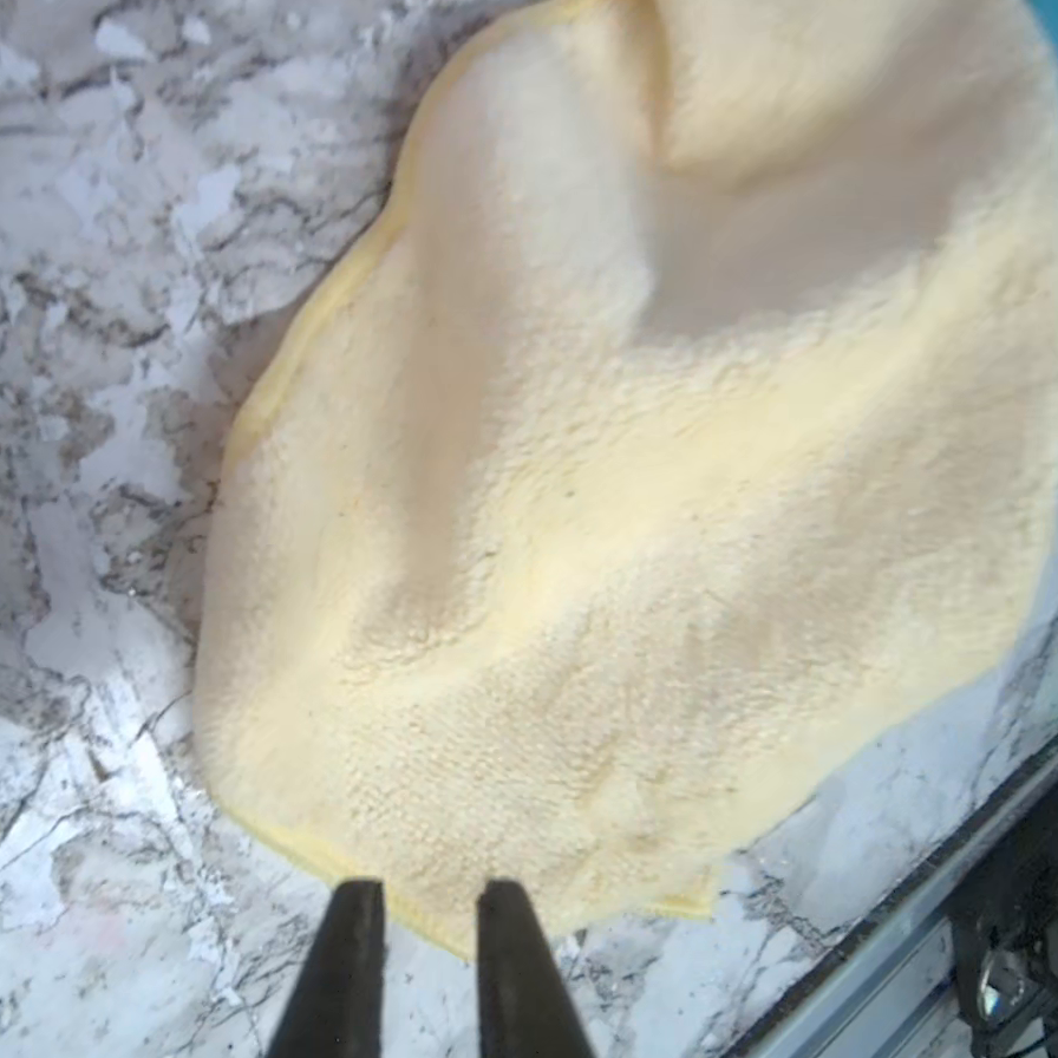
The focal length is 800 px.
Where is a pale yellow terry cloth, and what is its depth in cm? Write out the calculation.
Pixel: (650, 442)
Edges: (368, 232), (1047, 549)
Size in pixels = √((1047 − 368)² + (549 − 232)²) = 749 px
Physical size ≈ 14.2 cm
Distance = focal length × physical size / size in pixels = 800 × 14.2 / 749 = 15.2 cm
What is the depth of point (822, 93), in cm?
16.3
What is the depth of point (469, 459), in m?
0.142
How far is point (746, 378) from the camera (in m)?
0.140
